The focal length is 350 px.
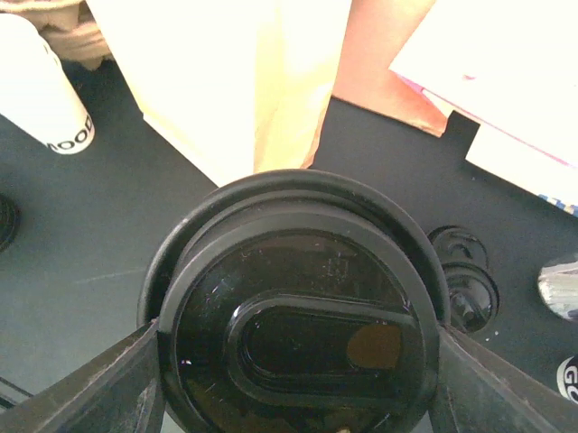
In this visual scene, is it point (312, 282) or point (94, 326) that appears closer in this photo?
point (312, 282)

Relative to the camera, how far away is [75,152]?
45.8 cm

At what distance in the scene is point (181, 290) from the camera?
0.085 meters

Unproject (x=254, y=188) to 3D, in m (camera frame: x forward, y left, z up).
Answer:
(0.096, 0.008, 0.008)

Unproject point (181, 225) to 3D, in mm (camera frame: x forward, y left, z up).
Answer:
(99, 29, -2)

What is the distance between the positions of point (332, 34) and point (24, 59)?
29.7 centimetres

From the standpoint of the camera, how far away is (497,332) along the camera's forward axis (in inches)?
15.71

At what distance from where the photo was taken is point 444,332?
87 mm

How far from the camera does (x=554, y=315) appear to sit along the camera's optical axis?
40.8 centimetres

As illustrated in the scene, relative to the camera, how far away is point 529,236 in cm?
44.1

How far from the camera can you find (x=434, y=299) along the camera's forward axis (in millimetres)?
100

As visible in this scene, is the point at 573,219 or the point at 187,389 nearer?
the point at 187,389

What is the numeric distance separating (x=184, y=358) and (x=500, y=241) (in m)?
0.456

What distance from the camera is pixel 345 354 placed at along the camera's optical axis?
0.307 ft

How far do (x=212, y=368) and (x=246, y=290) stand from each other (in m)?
0.023

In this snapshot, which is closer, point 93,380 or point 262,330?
point 93,380

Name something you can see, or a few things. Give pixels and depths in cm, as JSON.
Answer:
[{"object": "round black lid", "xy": [293, 308], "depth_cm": 8.8}, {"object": "bag", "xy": [245, 81], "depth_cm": 23.2}]

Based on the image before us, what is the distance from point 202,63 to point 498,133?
40.3cm
